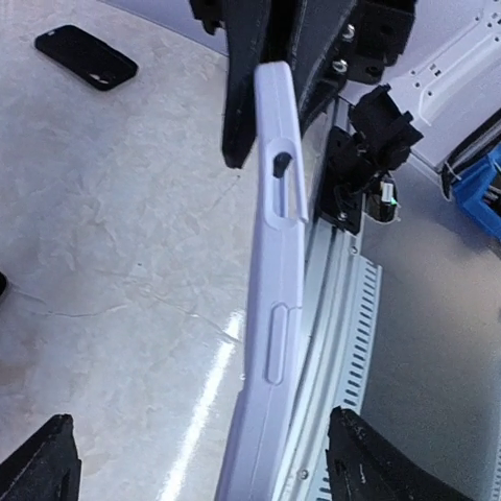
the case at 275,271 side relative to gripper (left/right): Right.
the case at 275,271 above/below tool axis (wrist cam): Up by 4.5 centimeters.
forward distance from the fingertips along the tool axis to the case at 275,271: 1.3 centimeters.
